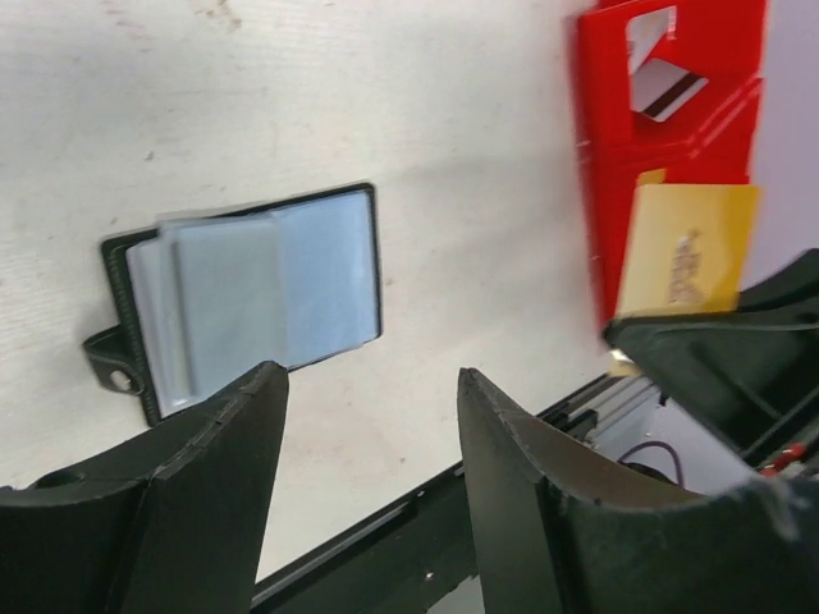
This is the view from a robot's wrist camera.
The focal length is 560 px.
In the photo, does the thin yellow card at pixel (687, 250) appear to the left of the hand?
nope

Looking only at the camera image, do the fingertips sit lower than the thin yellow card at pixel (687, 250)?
yep

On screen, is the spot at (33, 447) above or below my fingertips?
below

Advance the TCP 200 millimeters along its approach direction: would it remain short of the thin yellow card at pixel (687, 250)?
nope

